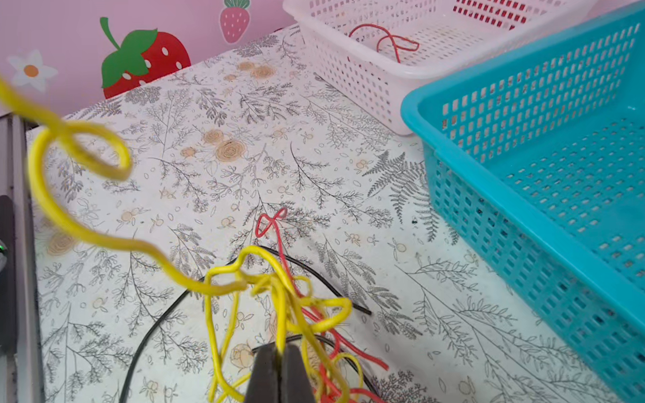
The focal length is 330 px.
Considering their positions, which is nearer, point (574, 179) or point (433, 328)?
point (433, 328)

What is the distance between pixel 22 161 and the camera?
404 millimetres

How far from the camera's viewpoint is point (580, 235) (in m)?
0.320

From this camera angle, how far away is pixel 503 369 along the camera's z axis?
0.840 feet

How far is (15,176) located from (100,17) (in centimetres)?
26.8

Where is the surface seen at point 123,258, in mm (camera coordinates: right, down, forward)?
(-199, 53, 311)

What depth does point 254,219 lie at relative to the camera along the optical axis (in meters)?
0.338

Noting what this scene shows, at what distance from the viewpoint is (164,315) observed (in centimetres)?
27.5

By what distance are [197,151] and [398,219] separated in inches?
10.05

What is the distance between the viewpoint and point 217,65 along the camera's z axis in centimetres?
54.3

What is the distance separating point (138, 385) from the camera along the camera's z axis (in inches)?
9.61

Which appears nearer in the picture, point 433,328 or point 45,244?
point 433,328

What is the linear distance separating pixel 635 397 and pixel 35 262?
0.490 metres

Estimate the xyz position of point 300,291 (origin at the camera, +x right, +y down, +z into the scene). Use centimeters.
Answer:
(-2.1, 7.1, 29.0)

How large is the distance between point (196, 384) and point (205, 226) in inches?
5.47

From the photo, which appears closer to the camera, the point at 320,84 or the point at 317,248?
the point at 317,248

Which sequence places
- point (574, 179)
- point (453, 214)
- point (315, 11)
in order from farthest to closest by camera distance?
point (315, 11), point (574, 179), point (453, 214)

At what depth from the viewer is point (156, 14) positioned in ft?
1.720

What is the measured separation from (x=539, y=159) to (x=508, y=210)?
0.700 feet

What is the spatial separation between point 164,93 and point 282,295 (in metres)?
0.481

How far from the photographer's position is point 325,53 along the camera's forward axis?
431 millimetres

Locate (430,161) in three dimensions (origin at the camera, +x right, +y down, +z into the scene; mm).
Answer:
(88, -32, 289)

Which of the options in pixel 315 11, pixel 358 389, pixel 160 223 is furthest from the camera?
pixel 315 11
